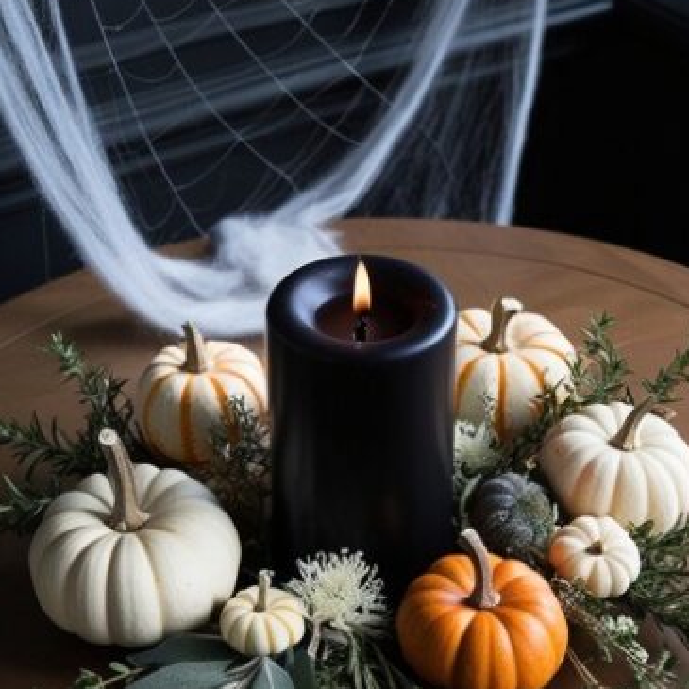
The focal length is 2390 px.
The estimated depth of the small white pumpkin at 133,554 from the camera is 997 mm.
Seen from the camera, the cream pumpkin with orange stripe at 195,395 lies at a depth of 1098 mm.
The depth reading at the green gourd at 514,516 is 1037 mm.
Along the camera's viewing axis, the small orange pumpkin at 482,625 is 977 mm out.
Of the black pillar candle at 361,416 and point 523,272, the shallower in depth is the black pillar candle at 361,416.
